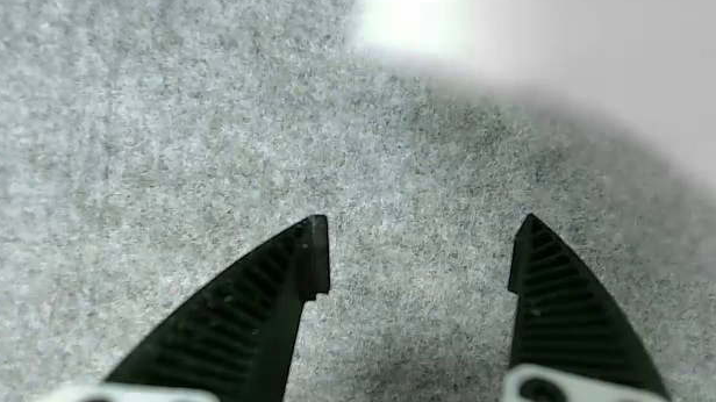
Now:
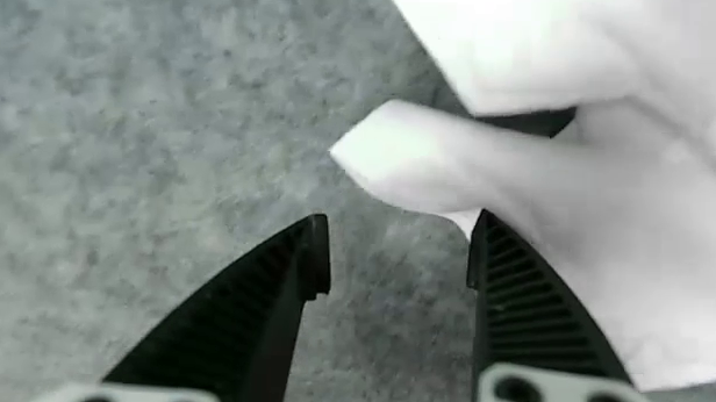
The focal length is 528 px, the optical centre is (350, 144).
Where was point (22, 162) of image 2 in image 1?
[382, 72]
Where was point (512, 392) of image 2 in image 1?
on the gripper
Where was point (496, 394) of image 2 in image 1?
on the gripper
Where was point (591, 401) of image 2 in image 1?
on the gripper
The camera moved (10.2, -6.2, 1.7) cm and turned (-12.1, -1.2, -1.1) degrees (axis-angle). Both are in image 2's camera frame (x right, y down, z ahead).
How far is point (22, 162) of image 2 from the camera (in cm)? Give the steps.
In image 1: (382, 72)
Lens distortion: small
Without the rotation = (382, 72) rotated by (12.1, 1.2, 1.1) degrees = (398, -46)
Shift in x = 398 - 22 = 376 px
Pixels from centre = 398 - 350 = 48 px
Depth = (focal length * move right - pixels from centre * move ahead) / shift = (528 * 10.2 - 48 * 1.7) / 376 = (5385.6 - 81.6) / 376 = 5304 / 376 = 14.1 cm
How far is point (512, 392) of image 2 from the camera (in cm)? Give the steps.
In image 1: it moves with the camera, so can't triangulate
Depth by eye: about 7.6 cm
